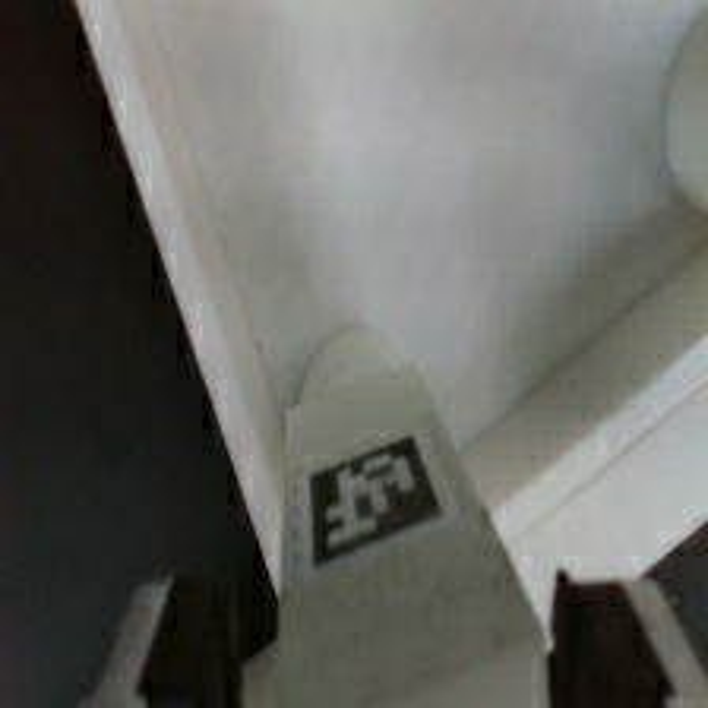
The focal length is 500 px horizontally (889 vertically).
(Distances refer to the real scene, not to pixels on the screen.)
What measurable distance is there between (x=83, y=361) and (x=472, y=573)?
11.9 centimetres

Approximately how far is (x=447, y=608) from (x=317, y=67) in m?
0.094

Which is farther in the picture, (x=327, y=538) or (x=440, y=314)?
(x=440, y=314)

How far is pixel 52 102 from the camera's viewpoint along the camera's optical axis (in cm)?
13.0

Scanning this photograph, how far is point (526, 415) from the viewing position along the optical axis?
0.145 meters

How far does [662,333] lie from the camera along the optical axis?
0.134 m

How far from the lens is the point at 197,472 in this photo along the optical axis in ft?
0.483

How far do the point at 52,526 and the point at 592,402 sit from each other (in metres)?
0.153

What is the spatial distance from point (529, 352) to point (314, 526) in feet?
0.292

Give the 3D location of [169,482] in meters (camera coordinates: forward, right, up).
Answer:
(0.147, -0.056, -0.022)

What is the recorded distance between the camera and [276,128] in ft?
0.439

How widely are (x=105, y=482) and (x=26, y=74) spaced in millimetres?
65

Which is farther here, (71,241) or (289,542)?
(71,241)

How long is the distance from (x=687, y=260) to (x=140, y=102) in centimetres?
15.0

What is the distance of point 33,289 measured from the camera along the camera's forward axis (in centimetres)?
13.6

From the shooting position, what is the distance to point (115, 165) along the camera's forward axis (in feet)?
0.437

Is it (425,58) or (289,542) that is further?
(425,58)

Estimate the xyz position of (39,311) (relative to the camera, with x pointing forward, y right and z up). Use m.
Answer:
(0.137, -0.087, 0.006)

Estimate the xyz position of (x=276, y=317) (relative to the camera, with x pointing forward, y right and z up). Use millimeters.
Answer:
(141, -23, 5)

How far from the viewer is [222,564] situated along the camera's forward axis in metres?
0.152

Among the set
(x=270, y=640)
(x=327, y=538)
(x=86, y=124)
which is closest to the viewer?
(x=327, y=538)

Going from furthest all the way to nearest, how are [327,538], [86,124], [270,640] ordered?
[270,640] > [86,124] > [327,538]

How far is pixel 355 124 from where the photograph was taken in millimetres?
136
